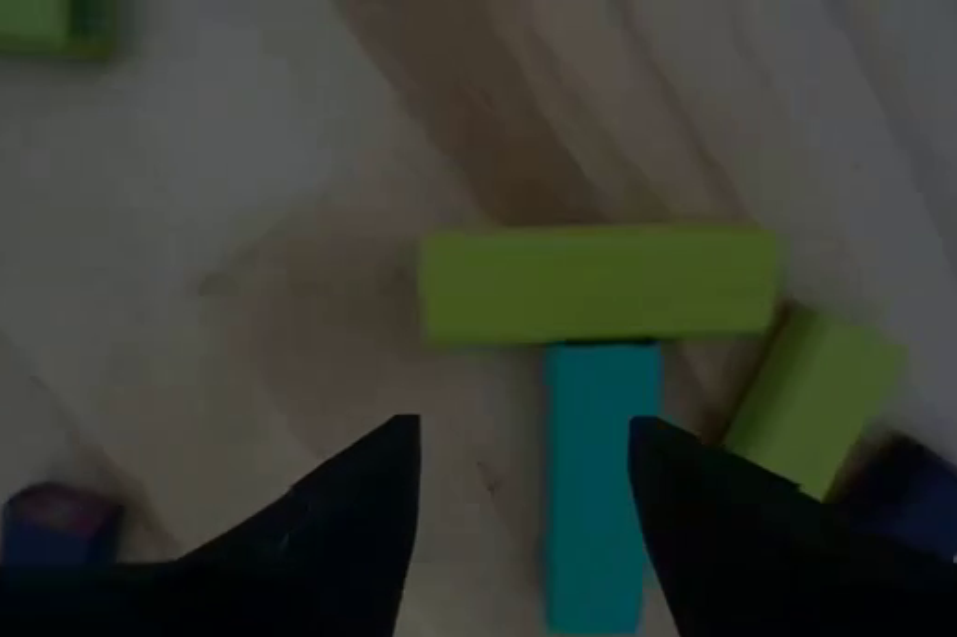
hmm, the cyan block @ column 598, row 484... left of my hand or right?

Measured against the claw, the cyan block @ column 598, row 484 lies right.

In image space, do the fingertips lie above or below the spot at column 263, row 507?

The fingertips appear above the spot at column 263, row 507 in the frame.

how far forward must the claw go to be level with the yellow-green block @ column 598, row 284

Along the tool axis, the yellow-green block @ column 598, row 284 sits beyond the tool tip by 1.0 in.

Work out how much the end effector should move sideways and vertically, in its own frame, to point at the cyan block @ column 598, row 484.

The sideways and vertical offset from the gripper's axis to the cyan block @ column 598, row 484 is 0.8 in to the right and 1.0 in down.

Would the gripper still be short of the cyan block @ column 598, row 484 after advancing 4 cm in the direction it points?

No

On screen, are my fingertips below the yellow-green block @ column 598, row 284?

Yes.

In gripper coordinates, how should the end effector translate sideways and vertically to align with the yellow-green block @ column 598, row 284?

To center the yellow-green block @ column 598, row 284 on the tool axis, the gripper moves 0.7 in to the right and 0.9 in up.

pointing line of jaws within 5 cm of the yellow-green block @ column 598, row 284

Yes

